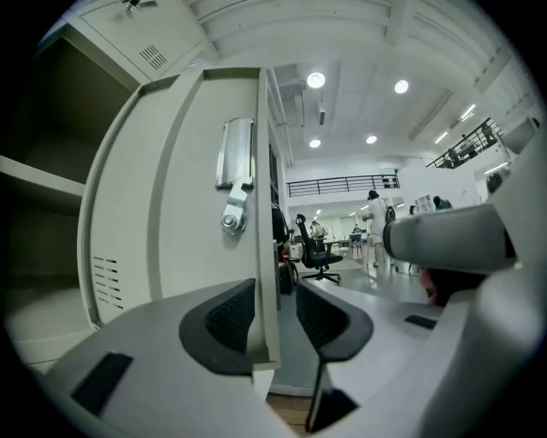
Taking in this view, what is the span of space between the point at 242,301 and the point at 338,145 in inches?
267.78

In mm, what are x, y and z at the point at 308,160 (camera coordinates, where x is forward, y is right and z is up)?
(6222, 1656, 2945)

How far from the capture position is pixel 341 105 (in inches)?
131.62

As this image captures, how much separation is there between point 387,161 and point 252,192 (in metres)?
8.065

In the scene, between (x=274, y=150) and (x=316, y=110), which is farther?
(x=274, y=150)

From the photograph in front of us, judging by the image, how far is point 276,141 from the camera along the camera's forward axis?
456.5cm

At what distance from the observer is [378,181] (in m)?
5.164

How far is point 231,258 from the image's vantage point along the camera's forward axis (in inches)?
4.58

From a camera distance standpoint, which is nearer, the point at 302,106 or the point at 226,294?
the point at 226,294

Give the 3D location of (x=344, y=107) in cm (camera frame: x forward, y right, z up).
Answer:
(338.3, 241.8, 387.2)

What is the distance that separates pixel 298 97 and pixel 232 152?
498.7 cm

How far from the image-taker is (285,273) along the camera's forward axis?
1.619 m

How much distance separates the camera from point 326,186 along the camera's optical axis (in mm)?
5806

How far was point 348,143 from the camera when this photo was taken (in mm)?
4993

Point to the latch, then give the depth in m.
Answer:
(235, 176), 0.122 m

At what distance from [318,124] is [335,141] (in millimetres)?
1293

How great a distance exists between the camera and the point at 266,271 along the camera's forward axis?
0.105 metres

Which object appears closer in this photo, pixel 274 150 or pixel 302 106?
pixel 302 106
